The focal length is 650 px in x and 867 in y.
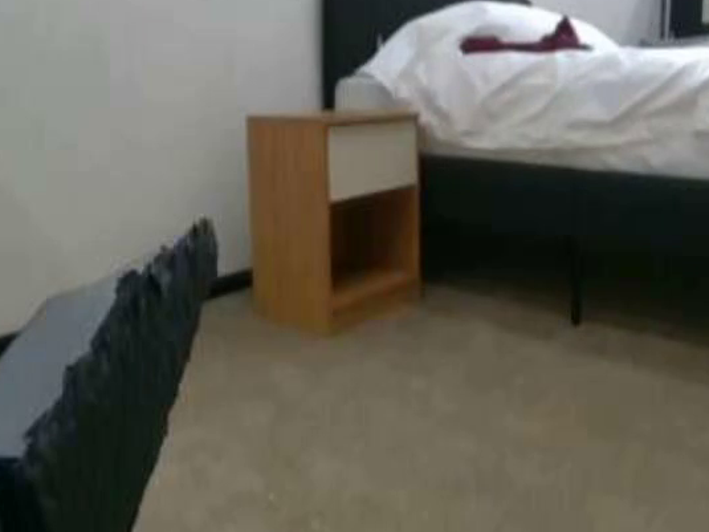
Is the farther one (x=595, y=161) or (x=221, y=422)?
(x=595, y=161)

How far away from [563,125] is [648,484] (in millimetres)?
884

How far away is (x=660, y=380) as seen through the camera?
142.1cm

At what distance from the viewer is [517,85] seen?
1.838 meters

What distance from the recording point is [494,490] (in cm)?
108.5

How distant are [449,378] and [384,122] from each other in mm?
638

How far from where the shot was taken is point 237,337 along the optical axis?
1.816 m

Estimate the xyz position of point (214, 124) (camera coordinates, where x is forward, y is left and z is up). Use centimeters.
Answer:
(212.5, 44.2, 33.9)

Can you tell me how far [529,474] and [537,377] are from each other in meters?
0.377

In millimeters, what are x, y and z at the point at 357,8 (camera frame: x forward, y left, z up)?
(2460, -13, 730)

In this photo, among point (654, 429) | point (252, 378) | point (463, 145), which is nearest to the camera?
point (654, 429)

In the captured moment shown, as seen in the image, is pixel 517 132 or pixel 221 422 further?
pixel 517 132

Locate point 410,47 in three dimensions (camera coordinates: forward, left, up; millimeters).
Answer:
(2125, -185, 540)

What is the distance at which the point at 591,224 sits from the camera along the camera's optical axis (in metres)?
1.729

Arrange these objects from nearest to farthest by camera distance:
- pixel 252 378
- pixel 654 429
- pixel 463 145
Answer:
1. pixel 654 429
2. pixel 252 378
3. pixel 463 145

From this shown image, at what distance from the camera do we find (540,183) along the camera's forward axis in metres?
1.816

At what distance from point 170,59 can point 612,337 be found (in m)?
1.412

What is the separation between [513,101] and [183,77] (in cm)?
99.7

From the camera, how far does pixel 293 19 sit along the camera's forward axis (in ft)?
7.551

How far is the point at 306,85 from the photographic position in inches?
93.41

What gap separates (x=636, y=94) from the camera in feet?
5.216

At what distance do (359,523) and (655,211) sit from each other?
3.389 ft
